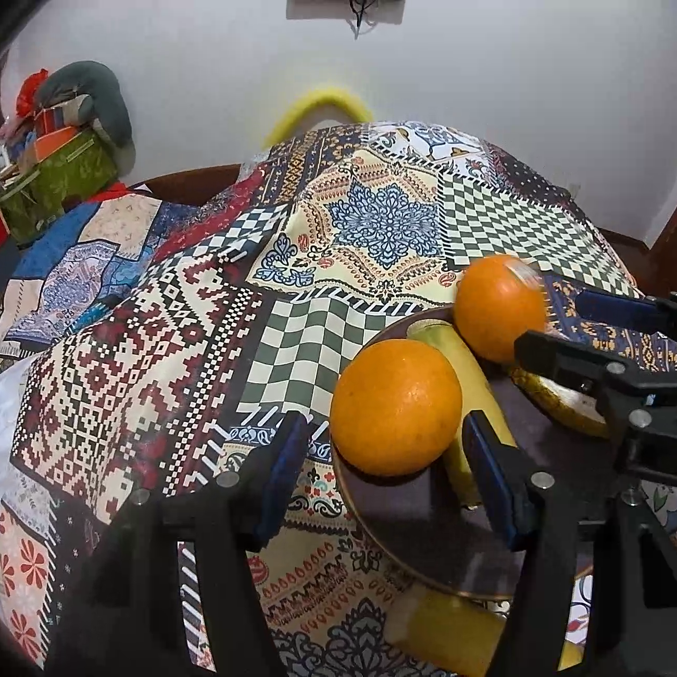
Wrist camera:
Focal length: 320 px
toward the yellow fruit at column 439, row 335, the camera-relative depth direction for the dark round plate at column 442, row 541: farther
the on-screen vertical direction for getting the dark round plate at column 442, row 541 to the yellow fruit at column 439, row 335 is up
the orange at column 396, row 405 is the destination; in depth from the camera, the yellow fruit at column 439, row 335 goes closer
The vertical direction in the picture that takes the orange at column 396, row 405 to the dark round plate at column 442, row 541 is down.
